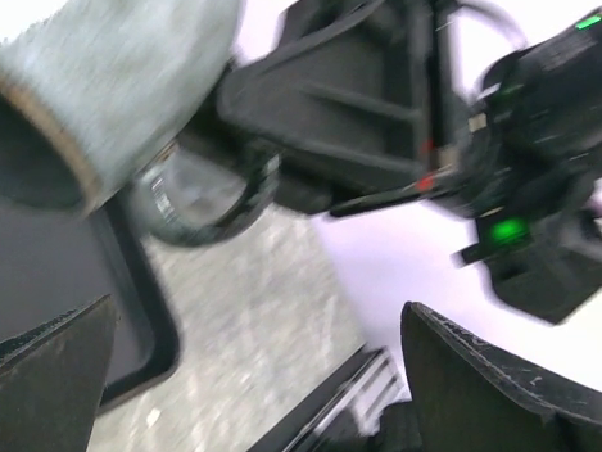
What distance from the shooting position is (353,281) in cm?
81.1

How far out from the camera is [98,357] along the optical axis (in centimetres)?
12.9

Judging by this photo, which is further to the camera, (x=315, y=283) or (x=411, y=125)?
(x=315, y=283)

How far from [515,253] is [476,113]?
0.274 feet

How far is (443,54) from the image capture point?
0.189 metres

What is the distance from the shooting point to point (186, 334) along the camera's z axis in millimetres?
450

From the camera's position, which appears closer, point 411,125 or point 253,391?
point 411,125

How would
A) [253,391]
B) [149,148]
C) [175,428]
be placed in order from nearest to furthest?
1. [149,148]
2. [175,428]
3. [253,391]

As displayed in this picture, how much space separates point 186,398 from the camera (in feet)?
1.374

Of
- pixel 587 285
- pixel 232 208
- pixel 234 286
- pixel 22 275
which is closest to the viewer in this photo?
pixel 232 208

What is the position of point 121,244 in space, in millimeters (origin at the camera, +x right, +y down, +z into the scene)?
(-153, 16, 420)

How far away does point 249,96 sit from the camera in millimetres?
146

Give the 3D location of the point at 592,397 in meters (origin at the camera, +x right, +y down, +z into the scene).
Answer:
(0.048, 0.028, 0.083)

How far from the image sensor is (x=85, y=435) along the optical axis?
12.0 cm

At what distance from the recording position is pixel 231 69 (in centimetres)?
15.0

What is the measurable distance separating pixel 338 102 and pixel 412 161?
0.033 m

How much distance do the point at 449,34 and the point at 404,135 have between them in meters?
0.049

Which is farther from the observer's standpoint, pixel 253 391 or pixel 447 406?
pixel 253 391

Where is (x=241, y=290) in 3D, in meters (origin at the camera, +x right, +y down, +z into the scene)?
(-0.065, 0.072, 0.549)

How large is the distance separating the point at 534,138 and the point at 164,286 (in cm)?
30.0

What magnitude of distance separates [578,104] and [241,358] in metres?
0.377

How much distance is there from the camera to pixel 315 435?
0.547m
